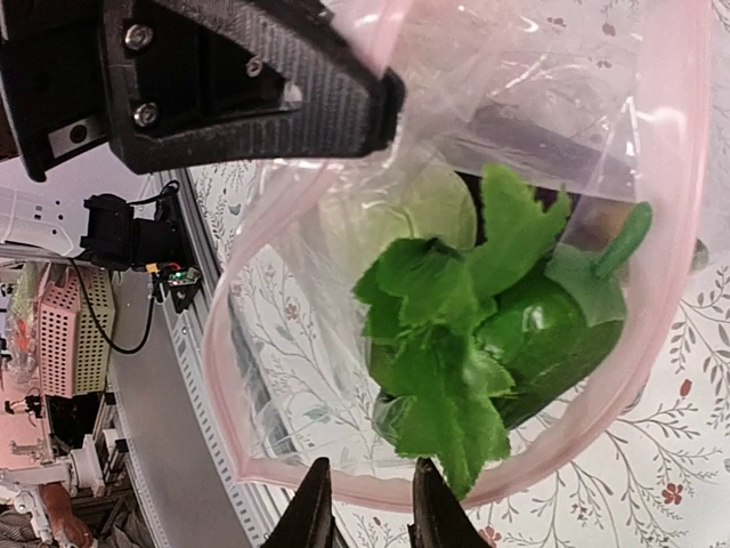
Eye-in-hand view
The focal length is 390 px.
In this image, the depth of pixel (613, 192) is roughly 18.5 centimetres.
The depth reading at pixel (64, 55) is 6.5 centimetres.
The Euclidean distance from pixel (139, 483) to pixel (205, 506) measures 31.6 centimetres.
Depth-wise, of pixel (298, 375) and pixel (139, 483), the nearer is pixel (298, 375).
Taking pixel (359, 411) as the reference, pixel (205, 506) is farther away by 14.6 centimetres.
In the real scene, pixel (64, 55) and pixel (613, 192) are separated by 24.4 centimetres, point to point.
